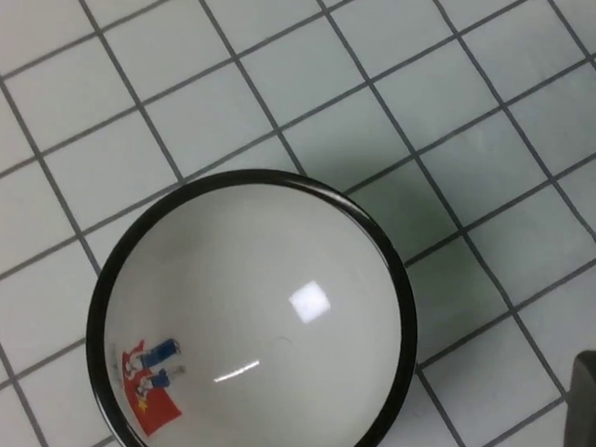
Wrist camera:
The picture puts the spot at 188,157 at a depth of 323 mm.
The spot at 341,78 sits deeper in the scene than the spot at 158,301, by 49 mm.
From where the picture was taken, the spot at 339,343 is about 289 mm away.
